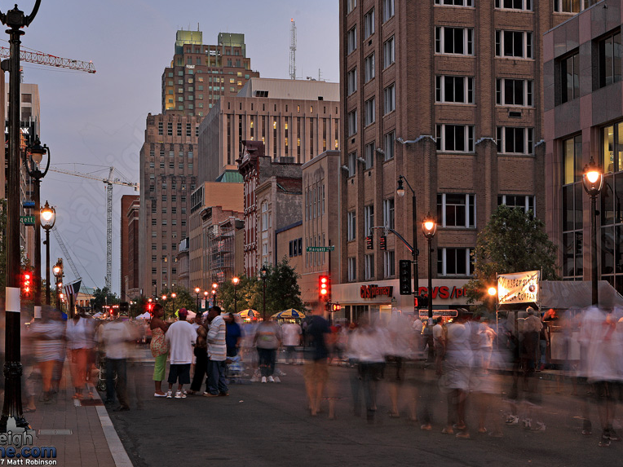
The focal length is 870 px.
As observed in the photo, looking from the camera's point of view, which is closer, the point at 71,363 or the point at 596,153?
the point at 71,363

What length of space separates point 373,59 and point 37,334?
51598 mm

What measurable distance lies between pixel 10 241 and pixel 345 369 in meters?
22.8

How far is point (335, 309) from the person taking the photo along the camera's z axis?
55.9m

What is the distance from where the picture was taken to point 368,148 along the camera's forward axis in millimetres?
67894

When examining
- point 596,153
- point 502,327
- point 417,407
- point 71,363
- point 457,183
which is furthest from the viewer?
point 457,183

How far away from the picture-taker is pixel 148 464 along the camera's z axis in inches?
448

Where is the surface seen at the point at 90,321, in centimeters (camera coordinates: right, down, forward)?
(-548, 218, 2148)

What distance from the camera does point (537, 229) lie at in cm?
4438

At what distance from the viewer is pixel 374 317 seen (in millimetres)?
16949

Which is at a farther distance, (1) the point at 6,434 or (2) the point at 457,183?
(2) the point at 457,183

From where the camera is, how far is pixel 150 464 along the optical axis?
447 inches

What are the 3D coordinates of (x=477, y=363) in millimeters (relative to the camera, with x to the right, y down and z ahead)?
(2646, 2068, 13838)

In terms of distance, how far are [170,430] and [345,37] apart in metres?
61.6

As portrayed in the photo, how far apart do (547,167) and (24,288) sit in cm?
2659

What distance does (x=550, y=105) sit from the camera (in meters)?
45.6

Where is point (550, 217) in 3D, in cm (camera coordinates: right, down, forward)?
(1239, -84, 4494)

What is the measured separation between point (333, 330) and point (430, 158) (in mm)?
43140

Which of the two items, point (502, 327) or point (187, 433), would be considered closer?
point (187, 433)

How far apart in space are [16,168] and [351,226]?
58843 millimetres

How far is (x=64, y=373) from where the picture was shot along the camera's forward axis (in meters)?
27.6

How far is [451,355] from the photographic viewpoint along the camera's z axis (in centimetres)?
1377

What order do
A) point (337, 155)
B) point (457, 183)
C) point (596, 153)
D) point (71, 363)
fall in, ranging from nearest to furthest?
point (71, 363)
point (596, 153)
point (457, 183)
point (337, 155)
